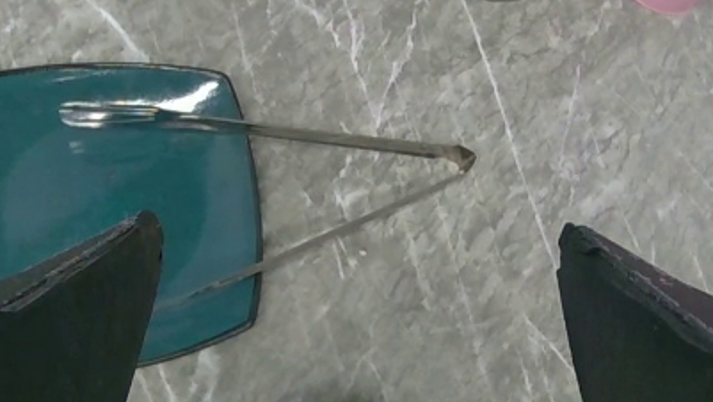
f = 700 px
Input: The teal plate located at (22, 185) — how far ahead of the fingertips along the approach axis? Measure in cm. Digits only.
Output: 16.1
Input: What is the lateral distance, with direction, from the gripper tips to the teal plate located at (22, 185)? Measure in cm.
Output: 21.1 to the left
